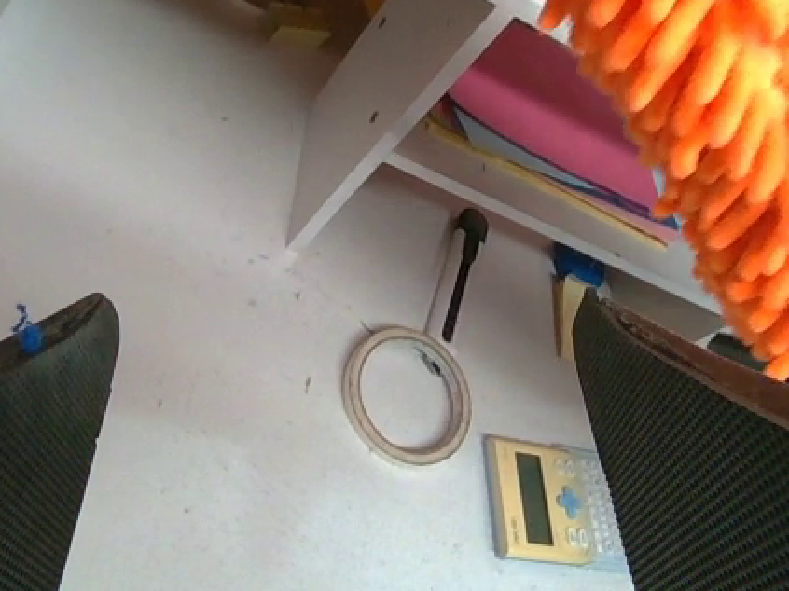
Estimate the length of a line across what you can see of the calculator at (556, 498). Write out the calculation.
True span ≈ 8.2 cm
Edges: (548, 562), (563, 446)
Span in the image = √((563 − 548)² + (562 − 446)²) = 117 px
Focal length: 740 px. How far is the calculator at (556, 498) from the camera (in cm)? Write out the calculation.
Distance from the camera = focal length × true span ÷ span in the image = 740 × 8.2 ÷ 117 = 51.9 cm
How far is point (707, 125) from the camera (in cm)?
19.4
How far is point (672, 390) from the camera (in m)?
0.102
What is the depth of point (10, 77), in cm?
48.4
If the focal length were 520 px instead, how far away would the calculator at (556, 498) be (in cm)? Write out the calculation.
Distance from the camera = focal length × true span ÷ span in the image = 520 × 8.2 ÷ 117 = 36.4 cm
